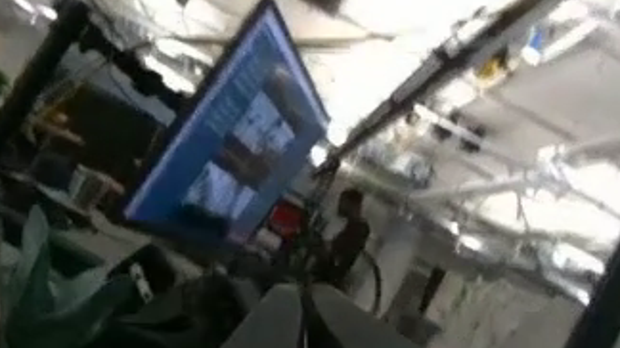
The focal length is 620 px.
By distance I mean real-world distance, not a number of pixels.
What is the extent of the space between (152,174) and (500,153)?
4.252 meters

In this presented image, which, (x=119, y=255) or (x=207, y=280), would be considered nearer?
(x=207, y=280)

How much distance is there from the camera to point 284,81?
3.774 feet

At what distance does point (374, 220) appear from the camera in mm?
4869

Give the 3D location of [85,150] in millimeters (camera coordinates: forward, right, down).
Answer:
(4137, -1550, -164)

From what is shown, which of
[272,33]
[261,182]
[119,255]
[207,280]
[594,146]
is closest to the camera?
[207,280]

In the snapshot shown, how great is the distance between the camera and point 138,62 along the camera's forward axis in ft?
4.133

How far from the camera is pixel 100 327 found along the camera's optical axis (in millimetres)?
561

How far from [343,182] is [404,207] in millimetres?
509

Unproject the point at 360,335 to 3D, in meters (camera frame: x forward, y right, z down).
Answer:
(0.084, 0.007, 0.022)

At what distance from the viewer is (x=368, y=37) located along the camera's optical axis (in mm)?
4485

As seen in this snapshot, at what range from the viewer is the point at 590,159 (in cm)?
473.2

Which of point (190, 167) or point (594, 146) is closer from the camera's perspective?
point (190, 167)

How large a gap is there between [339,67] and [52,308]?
14.016 ft

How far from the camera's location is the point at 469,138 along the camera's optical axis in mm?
4864

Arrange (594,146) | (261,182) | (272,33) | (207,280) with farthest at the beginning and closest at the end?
(594,146) > (261,182) > (272,33) > (207,280)

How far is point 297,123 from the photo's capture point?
52.25 inches

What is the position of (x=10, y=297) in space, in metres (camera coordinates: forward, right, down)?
(0.555, -0.283, 0.117)

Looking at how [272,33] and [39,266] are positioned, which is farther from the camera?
[272,33]

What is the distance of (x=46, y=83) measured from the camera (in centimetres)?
115.5

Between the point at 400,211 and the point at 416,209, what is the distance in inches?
4.66

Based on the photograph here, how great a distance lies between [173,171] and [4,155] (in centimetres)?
42.4

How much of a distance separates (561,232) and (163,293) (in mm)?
4742
